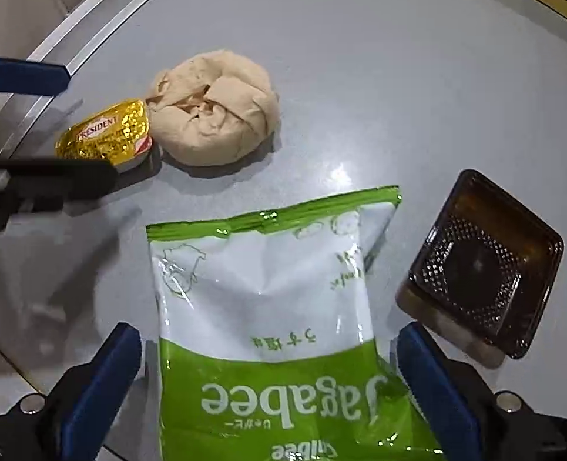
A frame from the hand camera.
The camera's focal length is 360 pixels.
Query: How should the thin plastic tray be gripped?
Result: Hold it lightly by its rim so the thin plastic doesn't crack or bend.
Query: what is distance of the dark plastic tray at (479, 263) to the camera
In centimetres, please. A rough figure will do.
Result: 13
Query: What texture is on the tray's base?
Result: small raised dots in a round patch
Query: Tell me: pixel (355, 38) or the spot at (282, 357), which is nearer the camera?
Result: spot at (282, 357)
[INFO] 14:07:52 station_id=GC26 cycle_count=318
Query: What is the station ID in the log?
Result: GC26
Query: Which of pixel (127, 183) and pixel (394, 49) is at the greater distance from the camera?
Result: pixel (394, 49)
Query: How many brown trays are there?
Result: one
